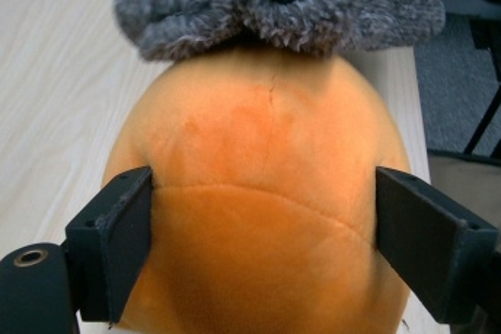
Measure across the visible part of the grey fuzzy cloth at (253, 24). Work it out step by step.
Physical size ≈ 14.3 cm
Opposite edges: (120, 24), (443, 24)
Apparent size = 443 - 120 = 323 px
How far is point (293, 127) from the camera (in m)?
0.081
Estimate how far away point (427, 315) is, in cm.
15.1
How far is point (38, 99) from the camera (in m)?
0.252
